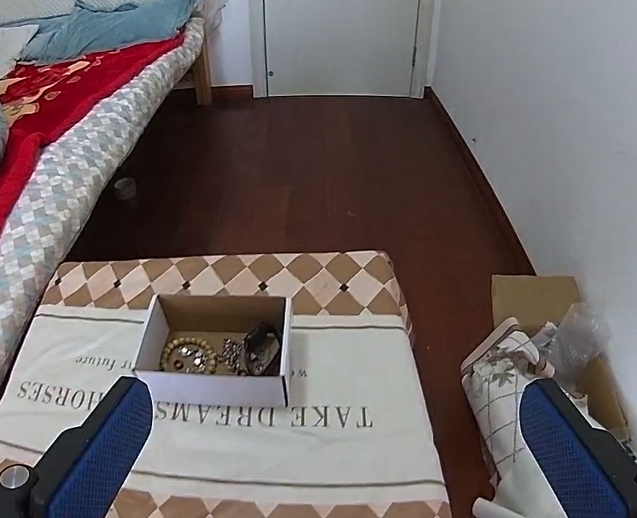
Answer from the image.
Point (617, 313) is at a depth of 0.80 metres.
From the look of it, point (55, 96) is 1.27 metres from the camera.
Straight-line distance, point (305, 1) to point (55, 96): 1.32 metres.
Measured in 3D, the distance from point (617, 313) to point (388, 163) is 1.18 metres.
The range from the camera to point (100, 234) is 1.47 metres.
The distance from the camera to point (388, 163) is 1.80 metres.
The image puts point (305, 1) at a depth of 1.97 metres.
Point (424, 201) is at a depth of 1.61 metres.
